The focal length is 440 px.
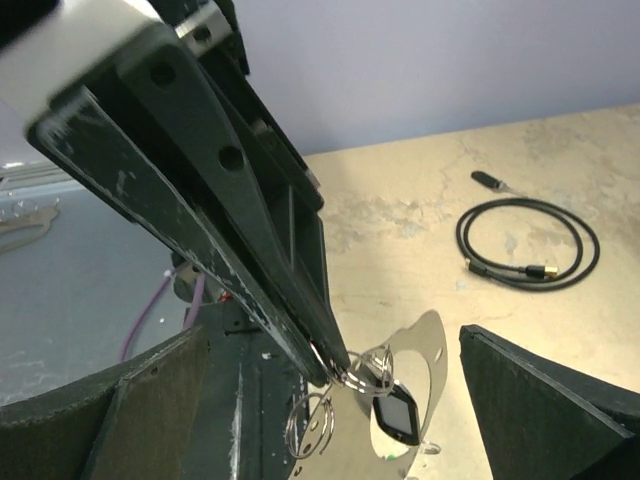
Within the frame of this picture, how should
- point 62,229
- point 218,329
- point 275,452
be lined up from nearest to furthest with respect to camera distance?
point 275,452
point 218,329
point 62,229

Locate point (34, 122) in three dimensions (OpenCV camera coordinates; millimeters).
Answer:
(-91, -37, 142)

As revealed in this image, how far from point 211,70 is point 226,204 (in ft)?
0.190

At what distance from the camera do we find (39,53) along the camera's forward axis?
0.463 feet

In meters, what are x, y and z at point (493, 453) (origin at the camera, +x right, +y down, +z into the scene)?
(0.046, 0.056, 0.111)

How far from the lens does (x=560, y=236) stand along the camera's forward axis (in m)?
0.513

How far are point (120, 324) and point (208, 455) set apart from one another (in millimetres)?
203

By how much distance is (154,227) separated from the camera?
0.150 meters

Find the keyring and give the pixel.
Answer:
[386,374]

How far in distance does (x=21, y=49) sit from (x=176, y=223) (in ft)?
0.234

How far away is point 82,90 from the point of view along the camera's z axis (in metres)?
0.138

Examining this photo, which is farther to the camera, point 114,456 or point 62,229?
point 62,229

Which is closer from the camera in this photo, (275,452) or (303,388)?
(275,452)

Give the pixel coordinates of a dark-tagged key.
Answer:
[398, 412]

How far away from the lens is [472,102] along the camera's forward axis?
72.2 cm

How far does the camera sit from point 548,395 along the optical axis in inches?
3.23

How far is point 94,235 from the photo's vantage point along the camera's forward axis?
636 millimetres

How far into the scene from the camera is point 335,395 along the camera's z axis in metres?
0.152

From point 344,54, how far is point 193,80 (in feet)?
1.877
